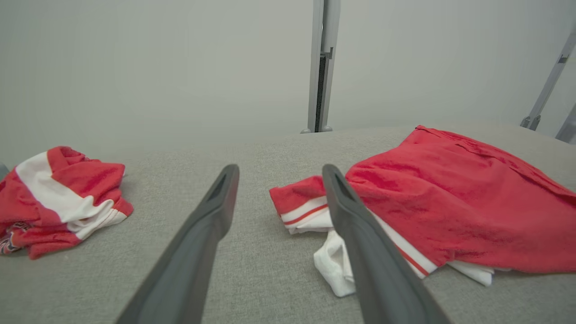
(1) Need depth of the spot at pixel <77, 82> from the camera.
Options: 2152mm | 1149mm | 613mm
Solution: 613mm
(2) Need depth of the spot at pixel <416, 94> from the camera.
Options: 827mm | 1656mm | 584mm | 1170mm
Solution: 827mm
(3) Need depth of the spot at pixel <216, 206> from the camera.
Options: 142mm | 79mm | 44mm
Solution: 79mm
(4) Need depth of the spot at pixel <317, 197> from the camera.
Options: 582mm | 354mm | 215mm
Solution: 215mm
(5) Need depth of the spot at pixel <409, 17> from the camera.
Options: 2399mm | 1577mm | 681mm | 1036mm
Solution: 681mm
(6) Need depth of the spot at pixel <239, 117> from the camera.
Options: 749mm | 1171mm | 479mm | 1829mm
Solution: 749mm
